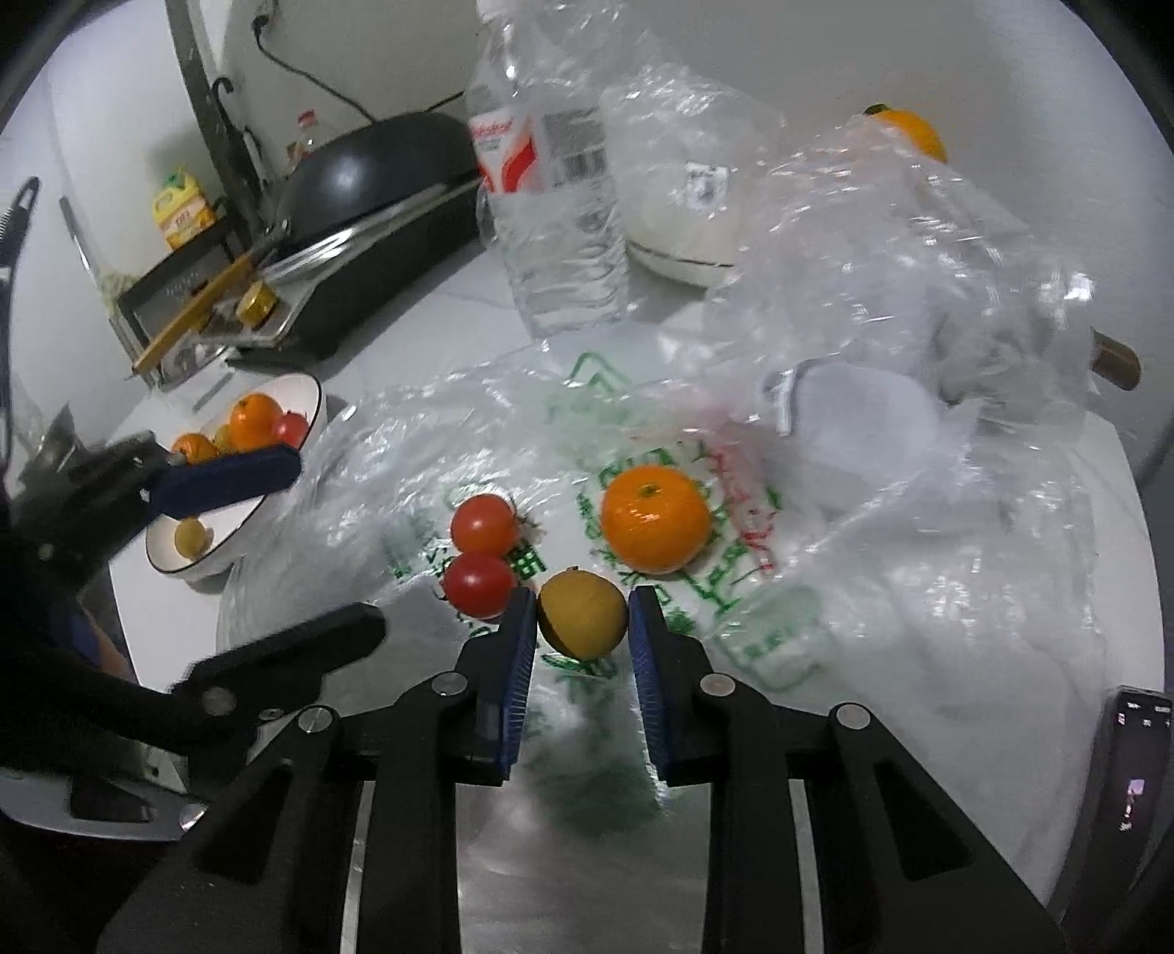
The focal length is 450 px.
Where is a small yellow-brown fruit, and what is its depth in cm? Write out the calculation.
Position in the image: (584, 615)
Edge pixels: (562, 654), (598, 575)
Span in the image = sqrt((598 - 562)**2 + (654 - 575)**2) = 87 px
Actual span ~ 2.3 cm
Distance from the camera = focal length * actual span / span in the image = 450 * 2.3 / 87 = 11.9 cm
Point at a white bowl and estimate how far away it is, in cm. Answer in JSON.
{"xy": [309, 390], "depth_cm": 27.0}
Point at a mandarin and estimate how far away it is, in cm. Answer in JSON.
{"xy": [655, 519], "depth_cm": 15.0}
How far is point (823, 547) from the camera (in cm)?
13.1
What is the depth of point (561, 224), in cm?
20.1
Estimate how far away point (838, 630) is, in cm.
13.3
